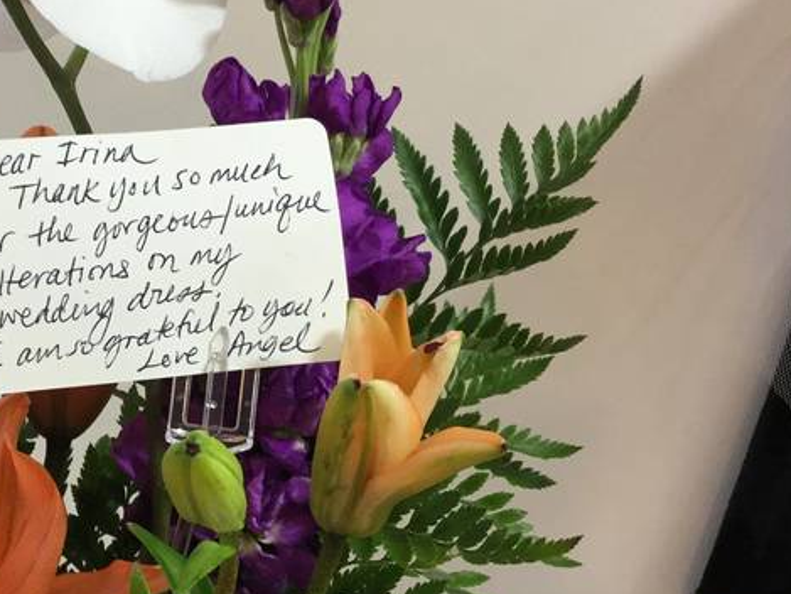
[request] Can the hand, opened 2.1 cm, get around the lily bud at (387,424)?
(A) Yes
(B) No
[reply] B
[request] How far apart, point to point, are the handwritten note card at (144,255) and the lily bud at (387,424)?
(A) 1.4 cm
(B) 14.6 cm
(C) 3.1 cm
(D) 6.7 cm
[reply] D
